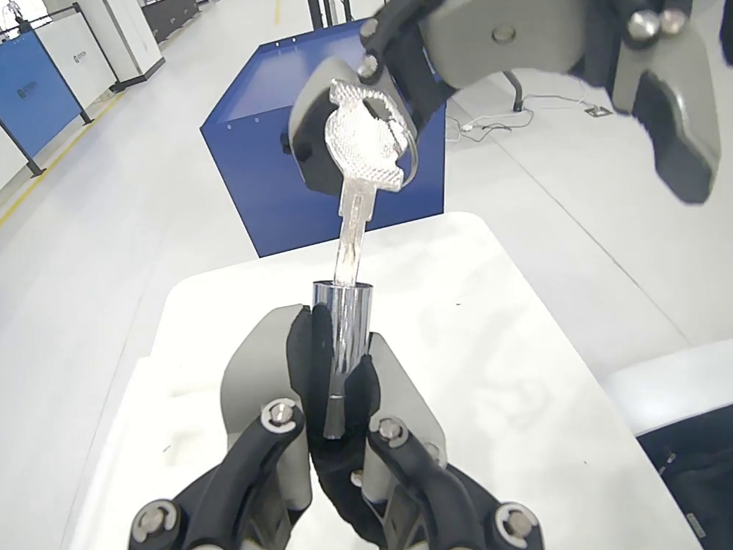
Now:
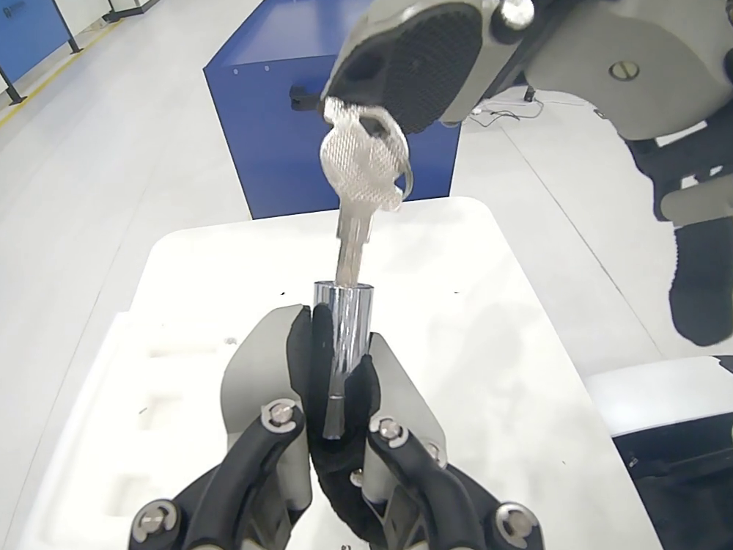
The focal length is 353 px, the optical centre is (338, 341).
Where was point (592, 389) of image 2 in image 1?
[613, 385]
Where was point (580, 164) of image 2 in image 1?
[578, 164]
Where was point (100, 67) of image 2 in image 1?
[111, 135]
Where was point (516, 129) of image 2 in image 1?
[509, 139]
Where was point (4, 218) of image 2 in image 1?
[33, 283]
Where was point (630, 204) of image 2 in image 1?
[638, 195]
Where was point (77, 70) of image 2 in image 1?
[90, 140]
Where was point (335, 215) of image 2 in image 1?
[334, 240]
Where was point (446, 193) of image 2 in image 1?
[440, 210]
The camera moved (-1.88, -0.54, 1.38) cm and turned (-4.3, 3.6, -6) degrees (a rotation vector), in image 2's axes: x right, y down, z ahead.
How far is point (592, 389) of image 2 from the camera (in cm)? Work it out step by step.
In image 1: (613, 385)
Lens distortion: too large to triangulate
Estimated depth ≈ 70.2 cm
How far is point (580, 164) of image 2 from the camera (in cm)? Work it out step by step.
In image 1: (578, 164)
Lens distortion: too large to triangulate
Estimated depth ≈ 170.6 cm
